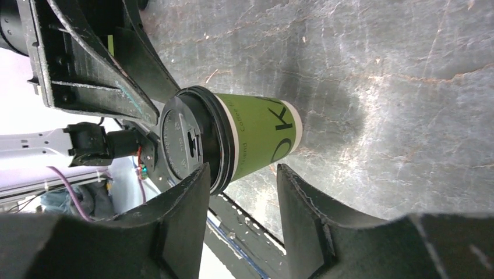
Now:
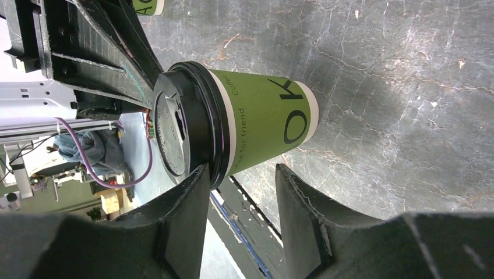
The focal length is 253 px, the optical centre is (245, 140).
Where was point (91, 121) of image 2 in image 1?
[81, 172]
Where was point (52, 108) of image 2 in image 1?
[50, 156]
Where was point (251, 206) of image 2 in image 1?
[247, 218]
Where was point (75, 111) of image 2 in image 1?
[71, 158]
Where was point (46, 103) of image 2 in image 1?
[45, 152]
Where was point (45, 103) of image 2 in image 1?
[44, 152]
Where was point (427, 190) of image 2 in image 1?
[380, 158]
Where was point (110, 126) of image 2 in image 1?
[99, 178]
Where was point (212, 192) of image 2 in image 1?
[208, 216]
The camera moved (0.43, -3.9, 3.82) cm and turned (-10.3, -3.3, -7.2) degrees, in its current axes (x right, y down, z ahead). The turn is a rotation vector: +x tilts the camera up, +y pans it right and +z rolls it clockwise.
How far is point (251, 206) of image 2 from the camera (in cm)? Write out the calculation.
Match in image 1: (247, 218)
Lens distortion: small
Without the rotation = (247, 218) rotated by (10.3, 3.3, 7.2) degrees = (255, 171)
Parallax in y = 171 - 206 = -35 px
Pixels from centre = 171 - 140 = 31 px
Depth = (focal length * move down - pixels from centre * move ahead) / parallax = (253 * (-3.9) - 31 * 3.82) / (-35) = (-986.7 - 118.42) / (-35) = -1105.12 / (-35) = 31.6 cm
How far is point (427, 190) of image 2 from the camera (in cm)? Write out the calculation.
Match in image 1: (380, 158)
Lens distortion: small
Without the rotation = (380, 158) rotated by (10.3, 3.3, 7.2) degrees = (398, 131)
Parallax in y = 131 - 190 = -59 px
Pixels from centre = 131 - 140 = -9 px
Depth = (focal length * move down - pixels from centre * move ahead) / parallax = (253 * (-3.9) - (-9) * 3.82) / (-59) = (-986.7 - (-34.38)) / (-59) = -952.32 / (-59) = 16.1 cm
